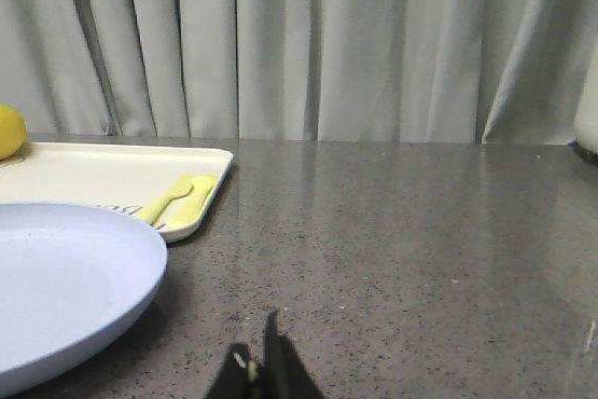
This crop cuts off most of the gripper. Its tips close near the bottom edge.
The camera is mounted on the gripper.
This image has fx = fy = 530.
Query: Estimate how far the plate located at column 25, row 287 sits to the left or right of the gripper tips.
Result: left by 14.9cm
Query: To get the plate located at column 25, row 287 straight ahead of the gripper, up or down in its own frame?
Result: down
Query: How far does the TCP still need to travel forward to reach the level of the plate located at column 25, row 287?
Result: 20.9cm
